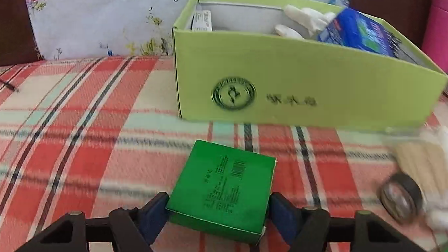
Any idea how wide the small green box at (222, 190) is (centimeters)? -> ~5cm.
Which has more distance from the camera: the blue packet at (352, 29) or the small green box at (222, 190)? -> The blue packet.
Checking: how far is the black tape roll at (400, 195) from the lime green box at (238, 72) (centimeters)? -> ~16cm.
